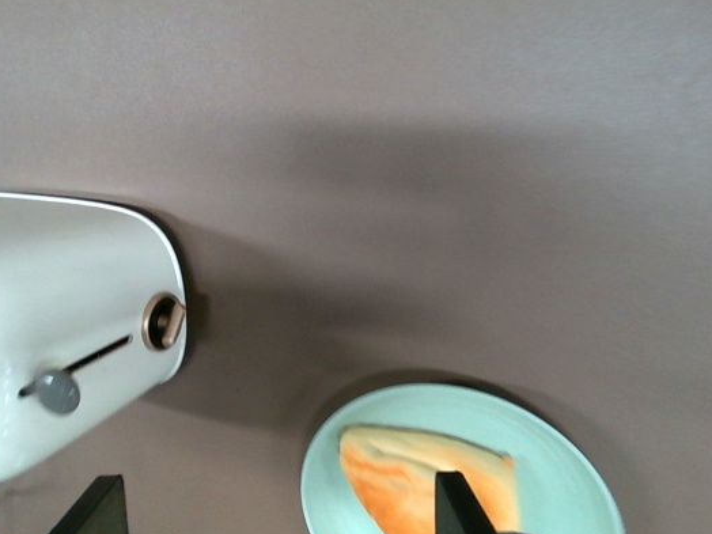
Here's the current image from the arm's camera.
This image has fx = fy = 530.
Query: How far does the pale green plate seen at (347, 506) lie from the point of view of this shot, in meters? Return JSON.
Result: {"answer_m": 0.379}
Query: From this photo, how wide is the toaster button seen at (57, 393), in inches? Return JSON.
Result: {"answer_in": 0.9}
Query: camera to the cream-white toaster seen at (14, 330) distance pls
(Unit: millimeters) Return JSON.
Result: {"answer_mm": 249}
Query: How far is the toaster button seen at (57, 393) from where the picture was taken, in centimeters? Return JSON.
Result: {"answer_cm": 24.3}
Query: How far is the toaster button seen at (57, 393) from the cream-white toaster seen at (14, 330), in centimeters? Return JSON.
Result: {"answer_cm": 3.8}
